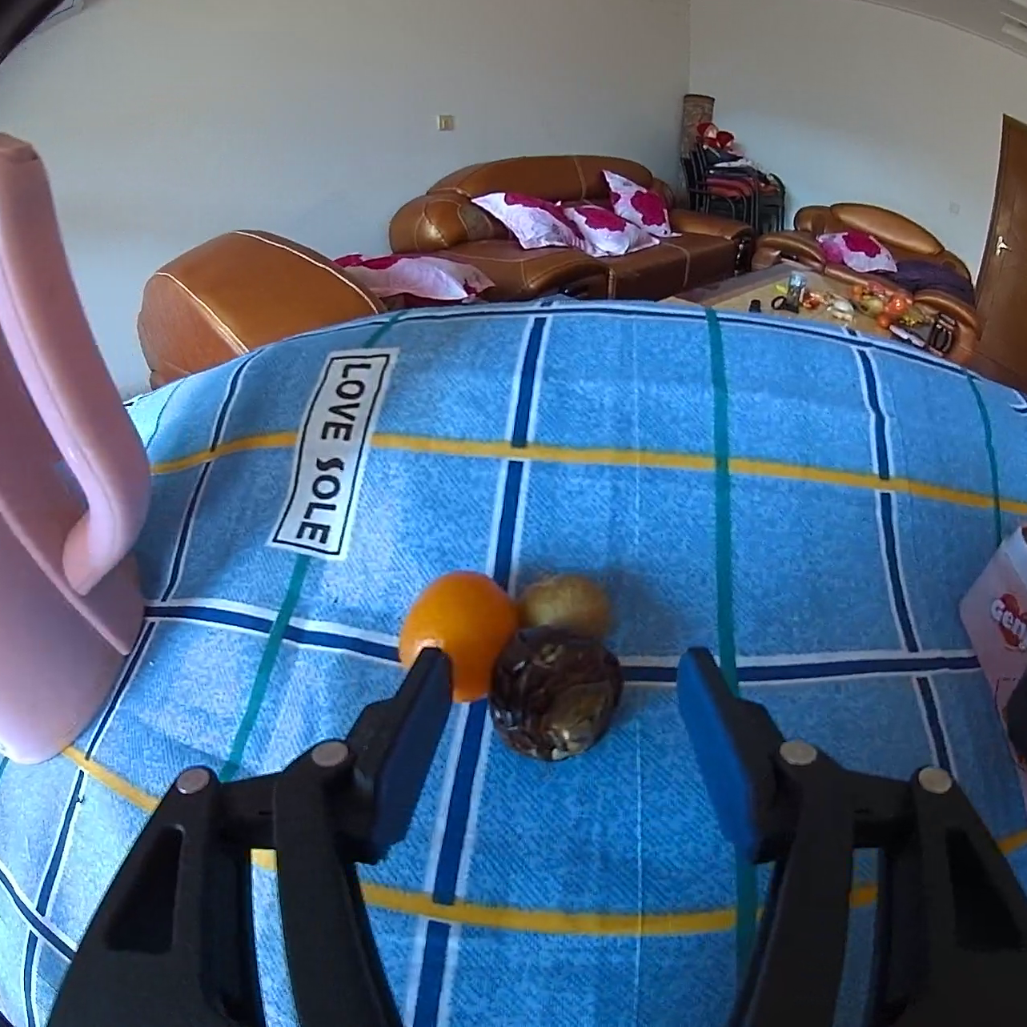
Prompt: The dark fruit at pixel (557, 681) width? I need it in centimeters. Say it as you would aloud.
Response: Three centimetres

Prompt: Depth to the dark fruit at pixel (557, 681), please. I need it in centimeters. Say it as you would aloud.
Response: Twelve centimetres

